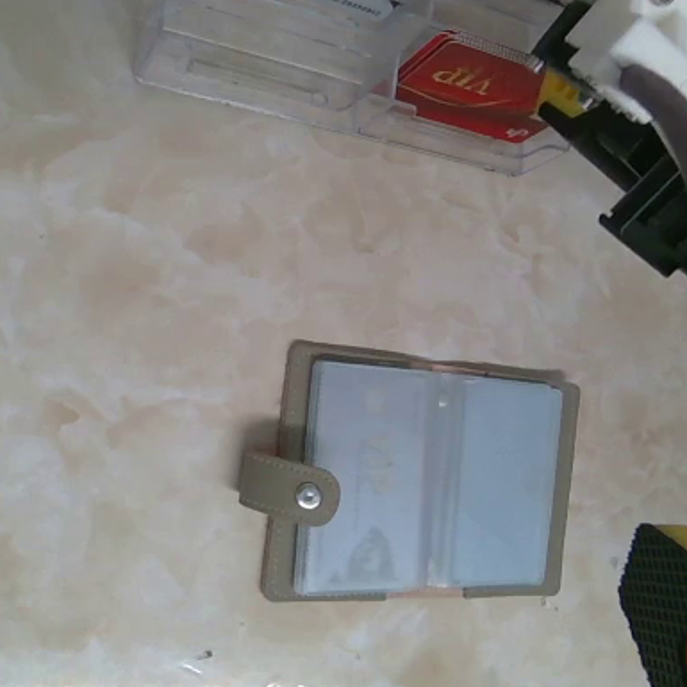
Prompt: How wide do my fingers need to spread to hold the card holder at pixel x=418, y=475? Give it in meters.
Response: 0.104 meters

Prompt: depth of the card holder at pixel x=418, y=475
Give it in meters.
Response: 0.303 meters

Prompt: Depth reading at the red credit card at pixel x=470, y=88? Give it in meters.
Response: 0.302 meters

